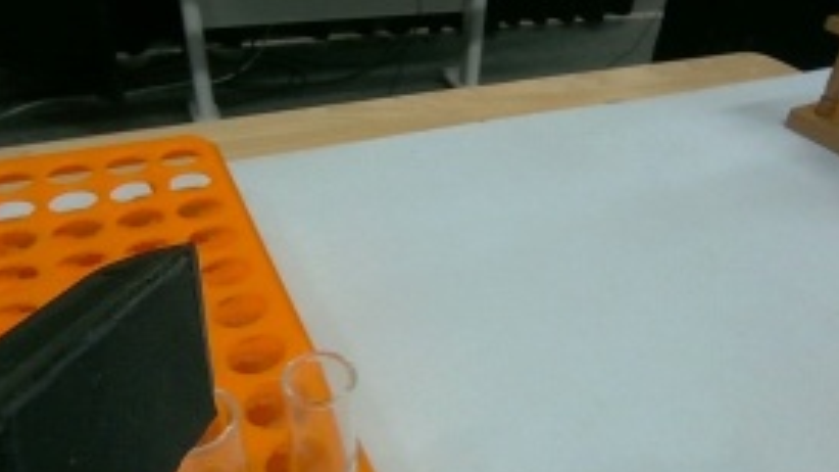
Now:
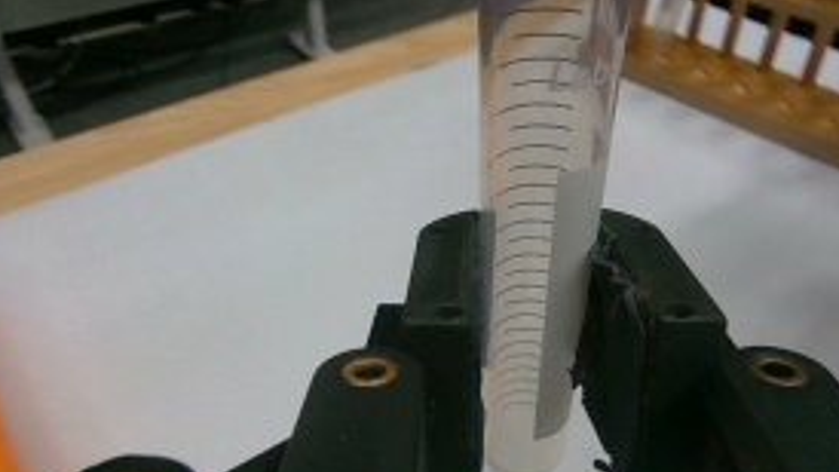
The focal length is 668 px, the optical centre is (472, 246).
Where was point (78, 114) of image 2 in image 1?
[245, 107]
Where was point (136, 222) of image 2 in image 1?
[369, 183]
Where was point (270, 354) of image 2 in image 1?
[487, 310]
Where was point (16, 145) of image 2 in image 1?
[191, 126]
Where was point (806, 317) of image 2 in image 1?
out of view
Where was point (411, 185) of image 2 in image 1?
[611, 198]
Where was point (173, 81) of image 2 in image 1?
[333, 93]
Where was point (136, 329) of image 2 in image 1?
[371, 267]
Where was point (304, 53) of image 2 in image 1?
[455, 88]
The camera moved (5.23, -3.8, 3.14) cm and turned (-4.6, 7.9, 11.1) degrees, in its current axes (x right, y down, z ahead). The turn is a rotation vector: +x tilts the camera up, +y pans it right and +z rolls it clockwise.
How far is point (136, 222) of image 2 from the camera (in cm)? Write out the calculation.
Same point in image 1: (369, 183)
Lens distortion: small
Corrected for the turn = (369, 183) rotated by (4.6, -7.9, -11.1) degrees = (255, 157)
Disparity in x = 255 − 136 = 119 px
Pixels from centre = 255 − 472 = -217 px
Depth = (focal length × move right − pixels from centre × move ahead) / disparity = (668 × 5.23 − (-217) × 3.14) / 119 = (3493.64 − (-681.38)) / 119 = 4175.02 / 119 = 35.1 cm
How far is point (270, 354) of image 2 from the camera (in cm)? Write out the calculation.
Same point in image 1: (487, 310)
Lens distortion: small
Corrected for the turn = (487, 310) rotated by (4.6, -7.9, -11.1) degrees = (402, 261)
Disparity in x = 402 − 270 = 132 px
Pixels from centre = 402 − 472 = -70 px
Depth = (focal length × move right − pixels from centre × move ahead) / disparity = (668 × 5.23 − (-70) × 3.14) / 132 = (3493.64 − (-219.8)) / 132 = 3713.44 / 132 = 28.1 cm
